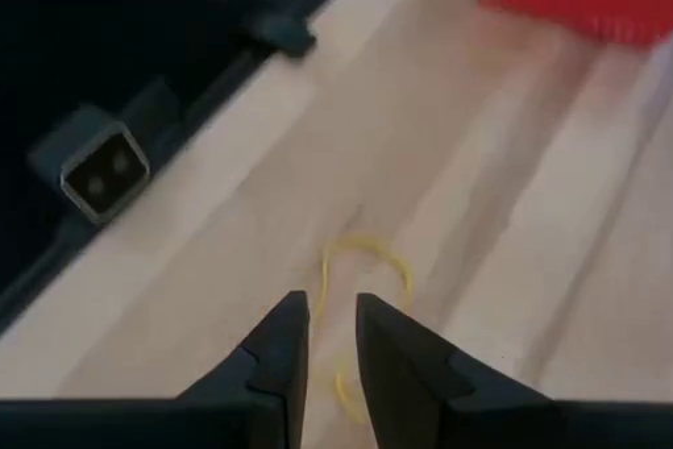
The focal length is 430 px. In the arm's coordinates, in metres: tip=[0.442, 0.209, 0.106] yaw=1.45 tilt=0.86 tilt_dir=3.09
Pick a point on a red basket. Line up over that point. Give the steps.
Red basket: pixel (635, 21)
Where the gripper would land: (333, 386)
Offset right in the picture ≈ 0.198 m
Offset up in the picture ≈ 0.215 m
Picture right, in the arm's axes = (cos(yaw), sin(yaw)) = (cos(1.45), sin(1.45)) = (0.121, 0.993)
Picture up, in the arm's axes = (-sin(yaw), cos(yaw)) = (-0.993, 0.121)
Move = offset right × picture right + offset up × picture up = 0.198 × (0.121, 0.993) + 0.215 × (-0.993, 0.121) = (-0.190, 0.223) m
Target = tip + move = (0.442, 0.209) + (-0.190, 0.223) = (0.252, 0.432) m
Distance to move = √((-0.190)² + 0.223²) = 0.293 m
Lined up before the move (within 0.02 m)? 0.293 ≥ 0.02, so no
